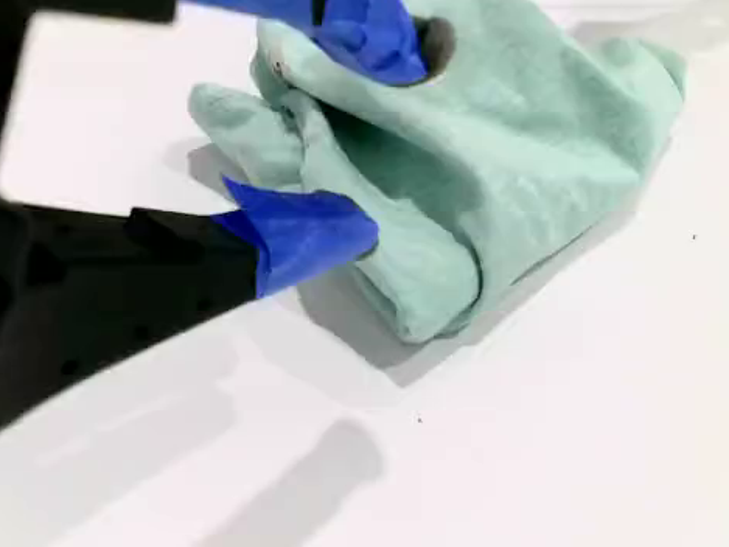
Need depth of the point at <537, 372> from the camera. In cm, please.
~13.2cm
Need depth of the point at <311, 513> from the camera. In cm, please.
~11.8cm
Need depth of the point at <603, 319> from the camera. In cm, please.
~13.9cm
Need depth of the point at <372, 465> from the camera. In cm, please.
~12.2cm
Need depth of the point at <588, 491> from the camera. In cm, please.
~11.3cm
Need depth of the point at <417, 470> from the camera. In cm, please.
~12.0cm
